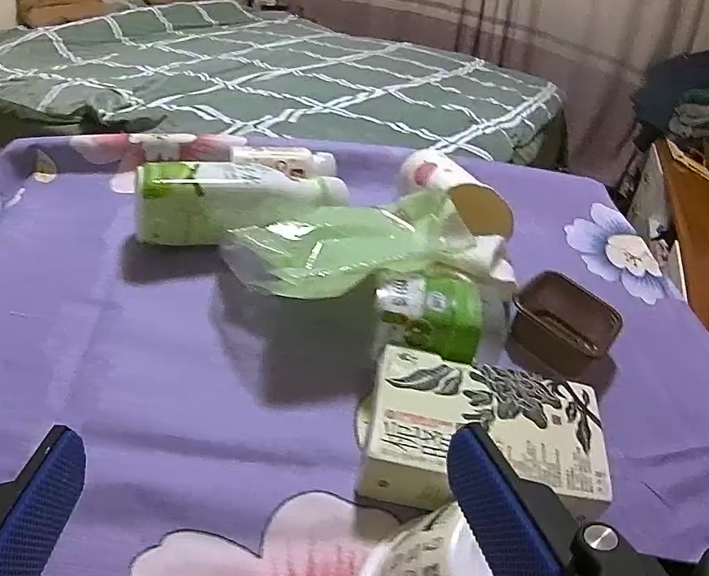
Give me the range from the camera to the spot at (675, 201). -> 124.5 cm
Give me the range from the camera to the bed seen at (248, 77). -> 141.9 cm
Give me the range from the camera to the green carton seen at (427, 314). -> 25.4 cm
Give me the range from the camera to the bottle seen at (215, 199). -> 32.1 cm
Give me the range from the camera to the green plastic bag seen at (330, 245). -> 29.4 cm
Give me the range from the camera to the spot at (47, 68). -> 138.0 cm
